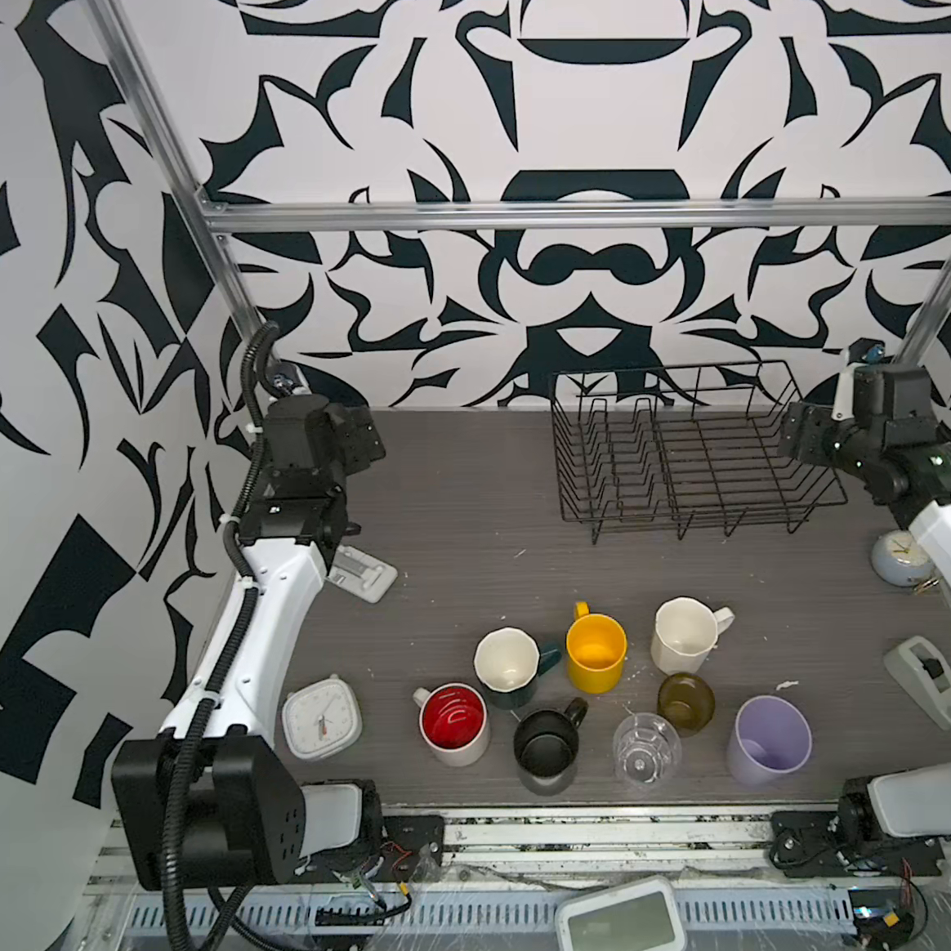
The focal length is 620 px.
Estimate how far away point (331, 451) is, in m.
0.625
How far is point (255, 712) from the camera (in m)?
0.437
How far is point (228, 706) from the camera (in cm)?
42.8
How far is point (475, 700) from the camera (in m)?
0.792
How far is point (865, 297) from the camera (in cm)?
109.0
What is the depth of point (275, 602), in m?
0.496
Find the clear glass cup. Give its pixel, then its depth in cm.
(648, 747), 83.0 cm
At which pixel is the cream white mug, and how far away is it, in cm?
(685, 630), 88.8 cm
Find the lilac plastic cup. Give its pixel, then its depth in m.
(765, 745), 0.829 m
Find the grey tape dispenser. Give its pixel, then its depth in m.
(916, 662), 0.864 m
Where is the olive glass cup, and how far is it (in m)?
(687, 702), 0.859 m
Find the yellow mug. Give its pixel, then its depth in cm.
(596, 647), 90.2 cm
